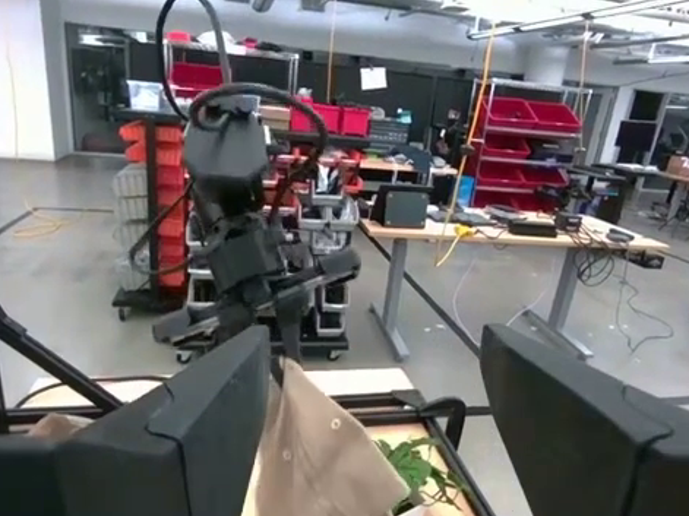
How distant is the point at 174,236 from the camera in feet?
9.423

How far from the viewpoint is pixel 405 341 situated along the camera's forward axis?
117.04 inches

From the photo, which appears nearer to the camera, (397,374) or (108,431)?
(108,431)

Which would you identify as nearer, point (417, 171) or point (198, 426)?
point (198, 426)

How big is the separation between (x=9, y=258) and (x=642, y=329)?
15.511ft

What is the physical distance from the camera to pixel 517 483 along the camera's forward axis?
6.277 feet

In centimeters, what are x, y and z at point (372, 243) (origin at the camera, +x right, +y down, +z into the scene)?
(26.5, -14.2, 461.0)

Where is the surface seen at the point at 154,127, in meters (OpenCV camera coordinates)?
(-1.097, -0.750, 2.664)

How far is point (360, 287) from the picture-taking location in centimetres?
367.2

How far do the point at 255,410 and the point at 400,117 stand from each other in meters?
5.593

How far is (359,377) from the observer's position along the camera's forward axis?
1005mm

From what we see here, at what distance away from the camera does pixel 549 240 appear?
2.664 m

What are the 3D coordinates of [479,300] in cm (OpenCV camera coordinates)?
(104.8, 33.2, 371.3)

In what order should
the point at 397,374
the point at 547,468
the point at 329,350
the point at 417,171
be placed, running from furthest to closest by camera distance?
the point at 417,171 → the point at 329,350 → the point at 397,374 → the point at 547,468

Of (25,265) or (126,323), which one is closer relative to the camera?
(126,323)

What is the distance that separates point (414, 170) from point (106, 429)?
5070 millimetres

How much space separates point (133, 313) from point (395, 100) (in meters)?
3.803

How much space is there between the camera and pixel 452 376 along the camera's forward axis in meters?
2.645

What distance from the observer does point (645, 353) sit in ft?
10.318

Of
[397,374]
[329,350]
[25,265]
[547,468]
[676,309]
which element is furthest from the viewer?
[676,309]

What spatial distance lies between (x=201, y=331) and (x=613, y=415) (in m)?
0.369

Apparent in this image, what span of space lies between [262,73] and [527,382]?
488.8 cm

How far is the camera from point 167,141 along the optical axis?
2.703 meters
